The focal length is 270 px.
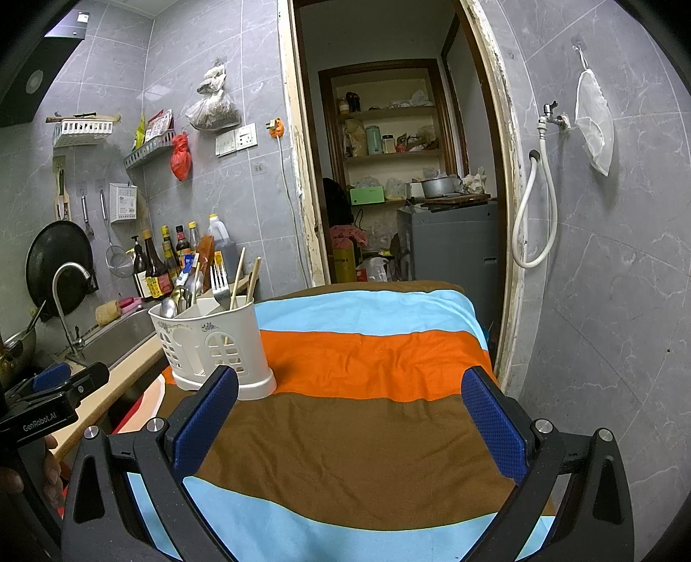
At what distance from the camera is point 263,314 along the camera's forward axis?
54.4cm

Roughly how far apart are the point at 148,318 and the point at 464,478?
3.362ft

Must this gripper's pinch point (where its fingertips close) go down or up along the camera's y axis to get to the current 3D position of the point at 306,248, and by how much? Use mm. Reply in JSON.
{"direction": "up", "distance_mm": 186}

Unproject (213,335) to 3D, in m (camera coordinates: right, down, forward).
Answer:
(-0.162, 0.053, 0.292)

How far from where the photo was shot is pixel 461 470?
0.593ft

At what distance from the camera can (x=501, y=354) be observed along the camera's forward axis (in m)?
0.968

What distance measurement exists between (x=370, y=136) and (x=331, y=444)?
2.138 m

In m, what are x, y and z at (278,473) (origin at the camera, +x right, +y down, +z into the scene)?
(-0.066, 0.175, 0.206)

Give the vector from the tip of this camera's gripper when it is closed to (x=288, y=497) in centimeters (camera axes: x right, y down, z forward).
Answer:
(-5.3, 14.6, 5.0)

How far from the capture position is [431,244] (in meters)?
1.172

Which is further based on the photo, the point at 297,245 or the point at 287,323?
the point at 297,245

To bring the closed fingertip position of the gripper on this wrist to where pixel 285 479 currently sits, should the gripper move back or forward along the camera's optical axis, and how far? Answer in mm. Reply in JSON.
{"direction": "forward", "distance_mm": 71}

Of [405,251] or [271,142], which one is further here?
[405,251]

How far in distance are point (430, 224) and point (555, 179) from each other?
619mm

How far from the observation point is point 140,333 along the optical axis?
753 mm

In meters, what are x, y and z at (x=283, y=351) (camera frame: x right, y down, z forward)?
(-0.104, 0.096, 0.417)

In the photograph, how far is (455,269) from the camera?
1.208m

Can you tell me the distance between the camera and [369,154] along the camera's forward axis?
1.912 m

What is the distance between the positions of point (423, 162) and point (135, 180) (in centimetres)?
196.2

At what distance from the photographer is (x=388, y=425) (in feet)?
0.840

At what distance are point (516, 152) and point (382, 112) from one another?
4.833 feet

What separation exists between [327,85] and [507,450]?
236.4cm

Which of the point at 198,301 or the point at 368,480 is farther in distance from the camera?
the point at 198,301

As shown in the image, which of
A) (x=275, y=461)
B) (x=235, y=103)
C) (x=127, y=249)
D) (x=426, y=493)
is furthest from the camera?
(x=127, y=249)

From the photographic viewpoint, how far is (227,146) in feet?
2.567

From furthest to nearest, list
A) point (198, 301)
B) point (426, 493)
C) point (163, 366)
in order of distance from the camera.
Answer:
1. point (163, 366)
2. point (198, 301)
3. point (426, 493)

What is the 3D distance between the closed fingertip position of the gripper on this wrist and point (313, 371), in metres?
0.255
